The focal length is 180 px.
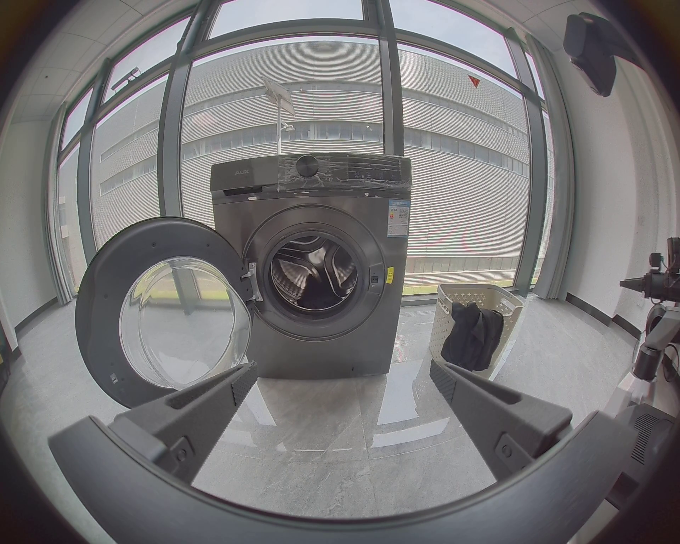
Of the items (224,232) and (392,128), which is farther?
(392,128)

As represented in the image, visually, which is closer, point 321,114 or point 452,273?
point 321,114

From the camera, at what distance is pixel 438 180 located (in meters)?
1.07

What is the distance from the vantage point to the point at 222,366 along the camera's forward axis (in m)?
0.40

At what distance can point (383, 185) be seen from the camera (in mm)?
467

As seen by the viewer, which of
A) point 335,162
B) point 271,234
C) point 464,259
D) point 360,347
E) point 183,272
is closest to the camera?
point 183,272

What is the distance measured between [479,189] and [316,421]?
170.9cm

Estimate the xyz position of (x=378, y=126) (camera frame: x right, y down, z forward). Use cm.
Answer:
(24.1, -89.4, 93.8)

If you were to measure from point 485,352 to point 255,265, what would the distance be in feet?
2.96

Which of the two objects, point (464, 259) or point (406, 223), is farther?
point (464, 259)

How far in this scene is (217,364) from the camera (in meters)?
0.40

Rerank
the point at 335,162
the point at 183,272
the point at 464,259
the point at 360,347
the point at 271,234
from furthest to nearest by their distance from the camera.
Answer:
the point at 464,259 > the point at 360,347 > the point at 271,234 > the point at 335,162 > the point at 183,272

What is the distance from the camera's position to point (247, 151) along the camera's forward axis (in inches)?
37.40

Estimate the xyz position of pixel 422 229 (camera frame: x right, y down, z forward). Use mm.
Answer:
(571, -292, 1192)

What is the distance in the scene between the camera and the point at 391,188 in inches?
18.63

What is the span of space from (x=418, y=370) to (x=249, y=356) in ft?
2.42

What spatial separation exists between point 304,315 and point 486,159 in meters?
1.65

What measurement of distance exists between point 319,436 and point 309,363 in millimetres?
269

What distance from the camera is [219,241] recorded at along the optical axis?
396 millimetres

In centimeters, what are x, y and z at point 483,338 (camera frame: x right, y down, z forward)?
(52.7, 24.6, 54.6)

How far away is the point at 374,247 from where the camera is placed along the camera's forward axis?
53.7 cm

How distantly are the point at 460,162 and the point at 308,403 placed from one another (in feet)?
5.45

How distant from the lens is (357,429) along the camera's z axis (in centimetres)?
51.2
